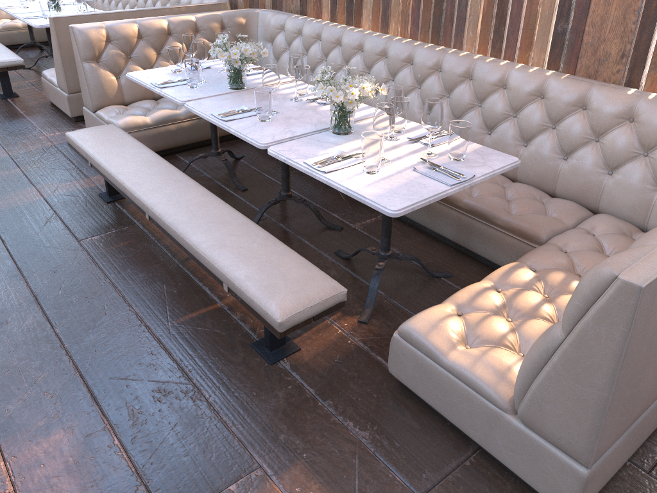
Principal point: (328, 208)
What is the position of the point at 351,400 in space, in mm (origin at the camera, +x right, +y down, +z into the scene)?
(86, 710, 2092)

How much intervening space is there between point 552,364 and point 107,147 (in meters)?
2.63

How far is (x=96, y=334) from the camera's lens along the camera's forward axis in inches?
94.5

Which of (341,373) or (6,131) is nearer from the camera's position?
(341,373)

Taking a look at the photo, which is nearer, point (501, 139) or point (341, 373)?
point (341, 373)

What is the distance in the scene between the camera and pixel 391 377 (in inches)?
86.7

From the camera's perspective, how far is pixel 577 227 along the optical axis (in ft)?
8.87

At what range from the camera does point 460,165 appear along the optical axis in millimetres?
2357

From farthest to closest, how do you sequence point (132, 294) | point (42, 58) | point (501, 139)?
point (42, 58) → point (501, 139) → point (132, 294)

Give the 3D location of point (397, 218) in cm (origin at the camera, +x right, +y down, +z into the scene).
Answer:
(41, 6, 336)

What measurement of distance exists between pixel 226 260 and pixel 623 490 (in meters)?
1.54

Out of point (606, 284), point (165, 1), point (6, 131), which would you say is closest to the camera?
point (606, 284)

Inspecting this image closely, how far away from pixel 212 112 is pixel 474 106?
1520 millimetres

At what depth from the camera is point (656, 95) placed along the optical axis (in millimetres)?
2666

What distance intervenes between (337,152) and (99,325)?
1.27 meters

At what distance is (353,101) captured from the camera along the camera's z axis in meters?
2.52

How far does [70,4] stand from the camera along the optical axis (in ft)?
20.4

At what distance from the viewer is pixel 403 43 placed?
3732 millimetres

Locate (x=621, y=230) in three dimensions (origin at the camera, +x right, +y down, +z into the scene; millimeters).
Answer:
(1364, 105, 2644)

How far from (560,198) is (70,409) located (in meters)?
2.44

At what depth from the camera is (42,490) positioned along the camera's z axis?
175 cm

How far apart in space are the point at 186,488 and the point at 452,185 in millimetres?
1387

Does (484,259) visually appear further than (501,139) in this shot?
No
